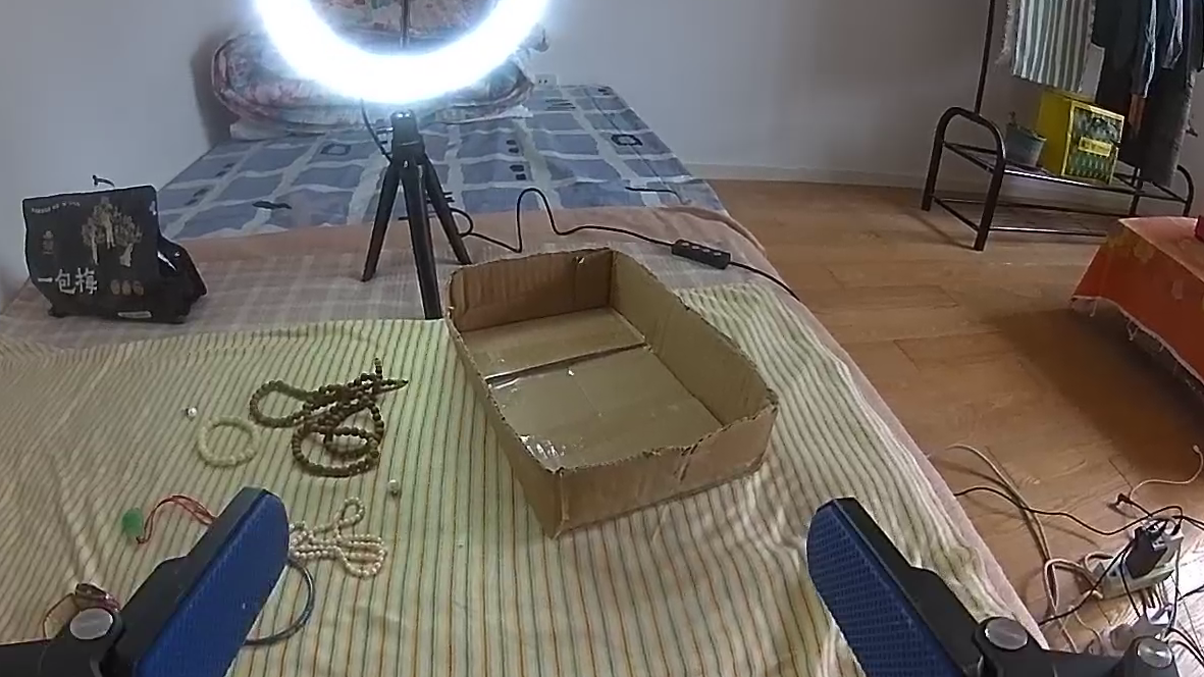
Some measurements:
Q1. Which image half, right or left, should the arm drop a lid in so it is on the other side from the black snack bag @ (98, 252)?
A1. right

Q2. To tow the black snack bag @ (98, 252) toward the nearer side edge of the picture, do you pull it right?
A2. no

